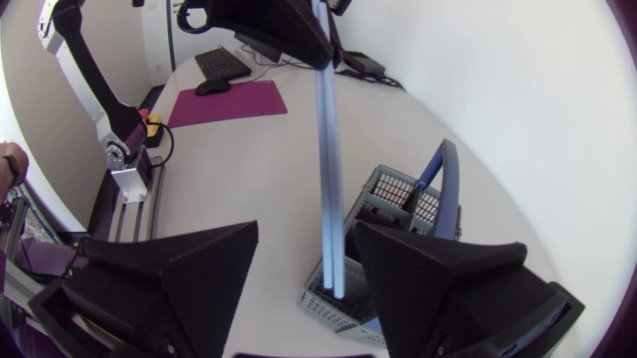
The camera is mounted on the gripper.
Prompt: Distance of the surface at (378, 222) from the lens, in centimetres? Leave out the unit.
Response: 30.1

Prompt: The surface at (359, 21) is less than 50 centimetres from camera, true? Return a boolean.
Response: False

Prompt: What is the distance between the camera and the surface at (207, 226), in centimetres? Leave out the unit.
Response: 34.7

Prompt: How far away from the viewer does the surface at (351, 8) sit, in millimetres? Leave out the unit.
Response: 1143

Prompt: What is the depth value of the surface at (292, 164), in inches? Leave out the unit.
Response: 18.9

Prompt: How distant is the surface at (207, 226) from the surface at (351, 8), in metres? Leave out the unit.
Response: 1.423

